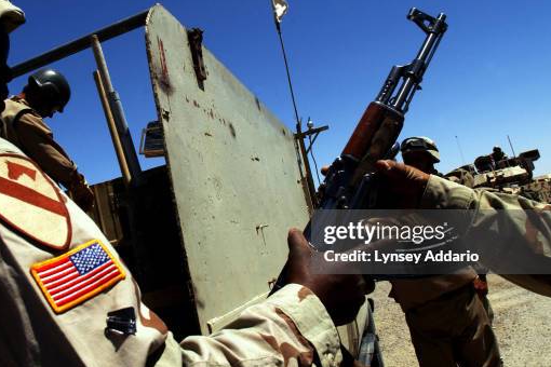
Q: The black helmet @ (50, 87), length end to end? (Unit: m)
A: 0.25m, roughly.
Q: Straight-line distance, the black helmet @ (50, 87) to the soldier wearing helmet @ (40, 134)? (Unit: m)
A: They're about 0.50m apart.
